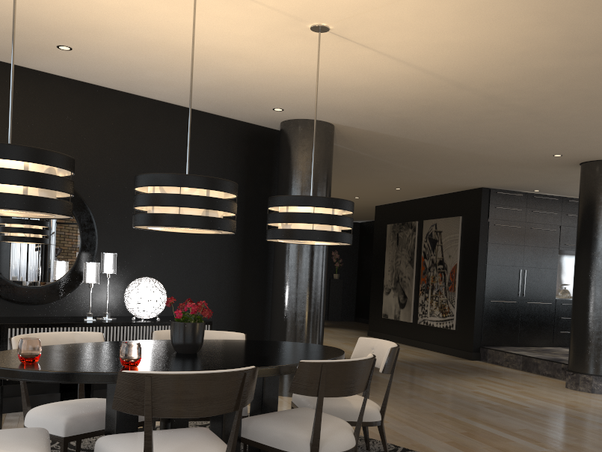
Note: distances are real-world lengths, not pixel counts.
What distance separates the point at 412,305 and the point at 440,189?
235cm

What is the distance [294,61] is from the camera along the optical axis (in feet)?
16.0

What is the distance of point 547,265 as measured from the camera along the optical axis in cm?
1079

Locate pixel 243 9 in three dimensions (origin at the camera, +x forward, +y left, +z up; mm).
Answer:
(3996, 333, 1246)

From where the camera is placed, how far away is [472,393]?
7.15 metres

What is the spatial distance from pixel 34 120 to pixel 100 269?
1309 millimetres

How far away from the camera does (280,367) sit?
3.17 meters

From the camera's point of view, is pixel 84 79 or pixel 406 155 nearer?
pixel 84 79

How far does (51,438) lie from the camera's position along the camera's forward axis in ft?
10.8

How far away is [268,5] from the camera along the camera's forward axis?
3920 millimetres

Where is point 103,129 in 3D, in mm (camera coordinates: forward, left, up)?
(5816, 1692, 821)

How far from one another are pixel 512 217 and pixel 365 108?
5.41 m

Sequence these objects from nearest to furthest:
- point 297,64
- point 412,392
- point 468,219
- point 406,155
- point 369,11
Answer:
point 369,11
point 297,64
point 412,392
point 406,155
point 468,219

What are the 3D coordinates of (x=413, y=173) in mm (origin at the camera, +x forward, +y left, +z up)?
(9555, -1617, 734)

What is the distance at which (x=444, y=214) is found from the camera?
1140cm

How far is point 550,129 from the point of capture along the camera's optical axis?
21.2 ft

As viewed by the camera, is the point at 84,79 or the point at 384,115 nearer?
the point at 84,79

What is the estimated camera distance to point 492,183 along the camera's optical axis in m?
10.1

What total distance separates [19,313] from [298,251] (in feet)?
8.48

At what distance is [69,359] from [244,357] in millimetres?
869

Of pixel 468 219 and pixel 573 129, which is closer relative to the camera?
pixel 573 129

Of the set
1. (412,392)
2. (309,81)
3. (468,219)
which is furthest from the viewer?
(468,219)

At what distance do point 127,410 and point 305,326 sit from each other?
395cm
